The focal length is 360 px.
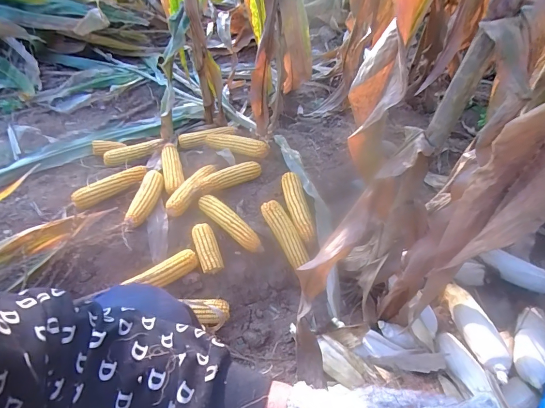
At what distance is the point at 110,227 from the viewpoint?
90.5 centimetres

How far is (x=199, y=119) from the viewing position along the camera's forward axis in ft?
4.206

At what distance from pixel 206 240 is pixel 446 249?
21.65 inches

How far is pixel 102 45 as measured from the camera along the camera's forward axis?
4.913 feet

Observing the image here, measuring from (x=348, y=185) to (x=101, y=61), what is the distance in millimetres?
1152

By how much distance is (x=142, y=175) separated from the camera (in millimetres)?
1048

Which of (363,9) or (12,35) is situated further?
(12,35)

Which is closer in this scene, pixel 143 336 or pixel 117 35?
pixel 143 336

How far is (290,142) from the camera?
3.947 feet

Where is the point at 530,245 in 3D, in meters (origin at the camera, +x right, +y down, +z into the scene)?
(0.709, 0.114, 0.978)

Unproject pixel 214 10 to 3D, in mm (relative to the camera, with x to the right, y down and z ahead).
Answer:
(-255, -852, 1570)

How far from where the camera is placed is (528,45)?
0.375 meters

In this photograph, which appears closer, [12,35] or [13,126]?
[13,126]

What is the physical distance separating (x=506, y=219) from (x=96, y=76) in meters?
1.463

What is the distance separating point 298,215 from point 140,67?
988 millimetres

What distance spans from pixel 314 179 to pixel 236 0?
47.20 inches

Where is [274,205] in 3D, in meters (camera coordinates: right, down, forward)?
(0.006, 0.004, 0.925)

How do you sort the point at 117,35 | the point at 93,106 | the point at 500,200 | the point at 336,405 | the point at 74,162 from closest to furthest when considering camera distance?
1. the point at 336,405
2. the point at 500,200
3. the point at 74,162
4. the point at 93,106
5. the point at 117,35

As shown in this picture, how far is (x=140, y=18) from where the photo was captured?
5.068ft

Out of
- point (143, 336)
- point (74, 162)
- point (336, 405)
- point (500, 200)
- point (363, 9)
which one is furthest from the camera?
point (74, 162)

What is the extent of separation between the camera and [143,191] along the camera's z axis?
0.963m

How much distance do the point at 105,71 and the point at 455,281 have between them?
4.707 ft

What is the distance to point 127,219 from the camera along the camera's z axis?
0.909m
